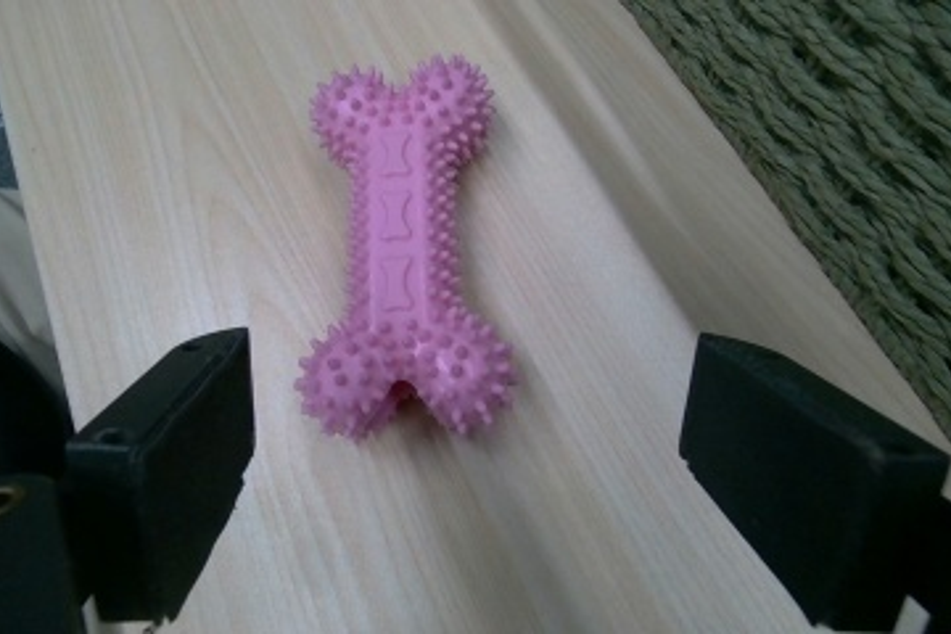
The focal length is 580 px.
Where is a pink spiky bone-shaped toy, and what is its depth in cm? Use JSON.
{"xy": [410, 344], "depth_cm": 14.7}
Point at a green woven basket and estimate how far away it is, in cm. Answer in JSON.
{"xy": [830, 83], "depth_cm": 14.2}
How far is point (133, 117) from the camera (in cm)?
22.2
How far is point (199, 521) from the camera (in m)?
0.074
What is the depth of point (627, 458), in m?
0.158
